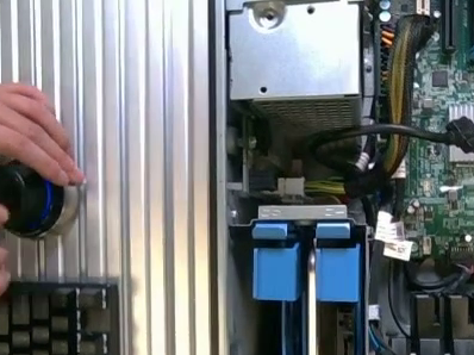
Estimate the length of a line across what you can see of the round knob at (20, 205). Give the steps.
Actual span ≈ 5.4 cm
Endpoints: (9, 231), (35, 173)
Apparent span = √((35 − 9)² + (231 − 173)²) = 64 px
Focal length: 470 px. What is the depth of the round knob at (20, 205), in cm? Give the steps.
Depth = focal length × actual span / apparent span = 470 × 5.4 / 64 = 39.7 cm
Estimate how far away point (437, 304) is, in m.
0.288
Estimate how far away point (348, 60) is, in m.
0.220
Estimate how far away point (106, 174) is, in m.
0.417
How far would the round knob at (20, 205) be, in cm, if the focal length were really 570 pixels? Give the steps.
Depth = focal length × actual span / apparent span = 570 × 5.4 / 64 = 48.1 cm
